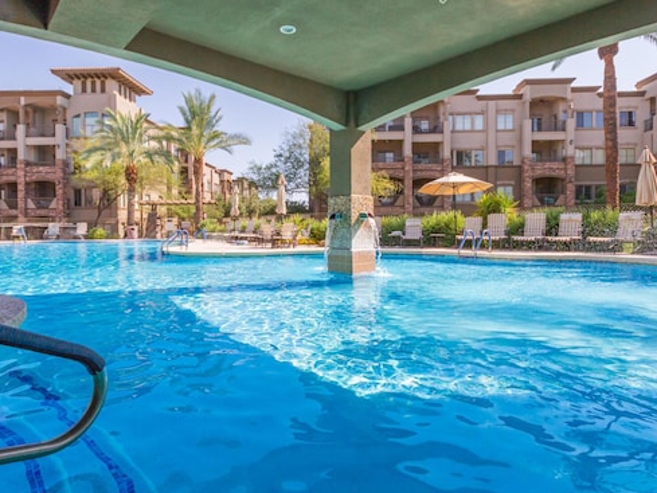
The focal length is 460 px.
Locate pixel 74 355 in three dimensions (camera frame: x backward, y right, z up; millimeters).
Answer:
(-1225, -679, -290)

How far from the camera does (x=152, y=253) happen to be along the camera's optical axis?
17658 mm

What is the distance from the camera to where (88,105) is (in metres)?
32.1

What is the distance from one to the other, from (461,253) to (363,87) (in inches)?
269

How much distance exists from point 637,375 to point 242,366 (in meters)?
3.58

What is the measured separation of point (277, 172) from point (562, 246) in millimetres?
24075

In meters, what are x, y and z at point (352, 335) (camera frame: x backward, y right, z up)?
(-5.60, 0.29, -1.06)

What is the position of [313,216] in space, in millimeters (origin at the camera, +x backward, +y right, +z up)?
(-26946, -873, 1742)

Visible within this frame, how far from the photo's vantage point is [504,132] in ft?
116

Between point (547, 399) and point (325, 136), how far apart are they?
1203 inches

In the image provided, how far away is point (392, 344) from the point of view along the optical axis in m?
5.21

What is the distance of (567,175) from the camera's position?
111ft

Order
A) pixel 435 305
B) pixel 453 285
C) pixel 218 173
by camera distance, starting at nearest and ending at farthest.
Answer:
pixel 435 305, pixel 453 285, pixel 218 173

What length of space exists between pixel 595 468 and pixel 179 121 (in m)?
28.4

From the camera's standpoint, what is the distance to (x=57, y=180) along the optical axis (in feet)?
106

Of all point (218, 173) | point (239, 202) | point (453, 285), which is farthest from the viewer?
point (218, 173)

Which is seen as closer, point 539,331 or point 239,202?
point 539,331

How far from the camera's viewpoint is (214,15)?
20.9 ft

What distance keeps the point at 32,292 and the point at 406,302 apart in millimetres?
6885

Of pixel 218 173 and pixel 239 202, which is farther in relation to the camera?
pixel 218 173

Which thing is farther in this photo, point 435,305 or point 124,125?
point 124,125

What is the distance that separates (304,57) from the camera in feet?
26.5

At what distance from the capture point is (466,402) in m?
3.63
